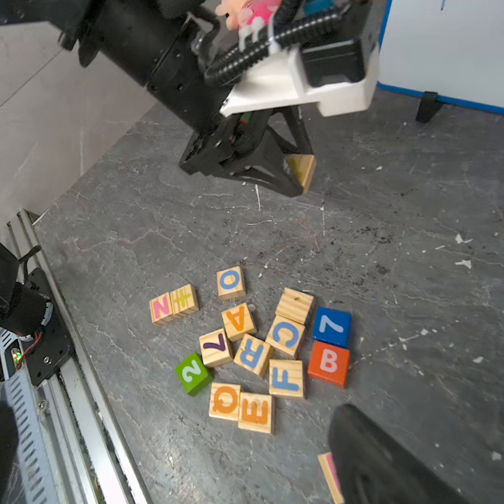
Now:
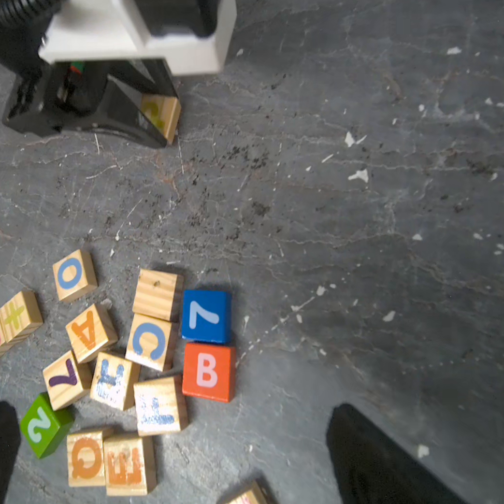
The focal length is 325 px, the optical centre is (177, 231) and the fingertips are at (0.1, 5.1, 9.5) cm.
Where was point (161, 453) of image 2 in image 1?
[281, 414]
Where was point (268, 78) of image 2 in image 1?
[399, 188]
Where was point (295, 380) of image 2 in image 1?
[396, 387]
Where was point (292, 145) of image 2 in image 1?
[413, 234]
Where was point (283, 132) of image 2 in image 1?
[406, 224]
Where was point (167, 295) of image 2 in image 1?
[304, 308]
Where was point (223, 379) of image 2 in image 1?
[342, 369]
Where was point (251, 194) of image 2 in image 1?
[376, 259]
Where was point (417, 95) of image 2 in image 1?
out of view
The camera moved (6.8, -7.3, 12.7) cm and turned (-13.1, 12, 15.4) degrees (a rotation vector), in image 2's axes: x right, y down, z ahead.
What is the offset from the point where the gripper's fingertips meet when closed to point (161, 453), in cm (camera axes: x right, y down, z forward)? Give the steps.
Same point in image 1: (281, 414)
Lens distortion: small
With the camera's turn undone = (281, 414) rotated by (13.1, -12, -15.4) degrees = (234, 300)
Parallax in y = 300 - 453 = -153 px
Pixels from centre = 300 - 231 = 69 px
Depth = (focal length * move down - pixels from centre * move ahead) / parallax = (325 * (-7.3) - 69 * 12.7) / (-153) = (-2372.5 - 876.3) / (-153) = -3248.8 / (-153) = 21.2 cm
Right of the camera: about -1.0 cm
Down from the camera: about 13.5 cm
Offset = (right, down, depth) - fingertips = (-1.0, 13.5, 21.2) - (0.1, 5.1, 9.5) = (-1.1, 8.4, 11.7) cm
Between the fingers? no
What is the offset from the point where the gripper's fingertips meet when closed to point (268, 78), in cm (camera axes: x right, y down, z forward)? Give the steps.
Same point in image 1: (399, 188)
Lens distortion: small
With the camera's turn undone = (399, 188) rotated by (13.1, -12, -15.4) degrees = (296, 70)
Parallax in x = 296 - 268 = 28 px
Pixels from centre = 296 - 177 = 119 px
Depth = (focal length * move right - pixels from centre * move ahead) / parallax = (325 * 6.8 - 119 * 12.7) / 28 = (2210 - 1511.3) / 28 = 698.7 / 28 = 25.0 cm
Right of the camera: about 7.0 cm
Down from the camera: about -11.0 cm
Offset = (right, down, depth) - fingertips = (7.0, -11.0, 25.0) - (0.1, 5.1, 9.5) = (6.9, -16.1, 15.5) cm
Between the fingers? no
